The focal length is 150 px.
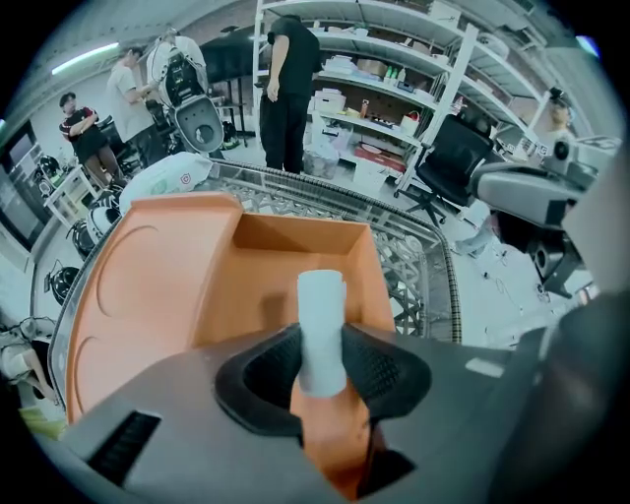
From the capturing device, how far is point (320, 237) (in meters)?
0.149

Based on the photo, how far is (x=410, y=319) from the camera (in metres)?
0.166

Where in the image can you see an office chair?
(452,161)

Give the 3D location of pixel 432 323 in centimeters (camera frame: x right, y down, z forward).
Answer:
(15.2, 9.8, 16.1)

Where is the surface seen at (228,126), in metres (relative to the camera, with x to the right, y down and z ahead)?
(-1.338, -1.845, 1.600)

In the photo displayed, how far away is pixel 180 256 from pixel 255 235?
71 mm

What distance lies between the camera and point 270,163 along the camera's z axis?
40.53 inches

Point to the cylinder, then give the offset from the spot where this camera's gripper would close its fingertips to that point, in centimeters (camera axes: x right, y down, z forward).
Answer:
[321, 330], offset (-0.7, 0.0, -1.6)

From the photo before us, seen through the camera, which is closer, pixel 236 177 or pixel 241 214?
pixel 241 214

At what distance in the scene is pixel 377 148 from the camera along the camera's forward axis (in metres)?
1.717

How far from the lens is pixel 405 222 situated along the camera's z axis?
0.824ft

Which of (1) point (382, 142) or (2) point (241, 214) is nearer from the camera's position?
(2) point (241, 214)

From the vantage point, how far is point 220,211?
10.8 centimetres

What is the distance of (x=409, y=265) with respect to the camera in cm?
20.7

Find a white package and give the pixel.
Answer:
(166, 178)

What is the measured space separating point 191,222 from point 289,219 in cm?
8.4

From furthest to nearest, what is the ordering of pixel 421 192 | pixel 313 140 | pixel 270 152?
1. pixel 421 192
2. pixel 313 140
3. pixel 270 152

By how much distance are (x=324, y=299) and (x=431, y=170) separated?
5.246ft

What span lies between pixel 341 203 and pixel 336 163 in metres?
1.418

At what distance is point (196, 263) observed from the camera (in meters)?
0.086
